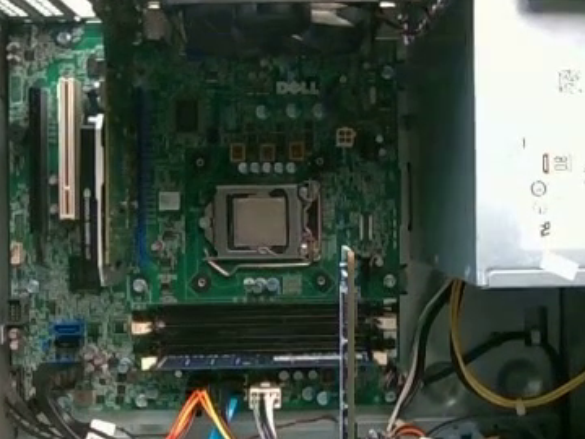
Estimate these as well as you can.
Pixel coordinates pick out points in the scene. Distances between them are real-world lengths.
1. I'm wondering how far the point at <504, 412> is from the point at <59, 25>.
38.0 cm
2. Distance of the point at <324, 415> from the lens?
42.2 cm
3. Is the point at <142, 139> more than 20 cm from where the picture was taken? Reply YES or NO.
YES
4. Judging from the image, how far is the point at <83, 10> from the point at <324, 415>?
29.5 cm
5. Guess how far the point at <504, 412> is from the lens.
42.2 cm
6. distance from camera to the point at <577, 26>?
26.6 cm
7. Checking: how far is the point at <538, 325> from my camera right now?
42.1 cm
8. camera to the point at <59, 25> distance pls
40.5 cm
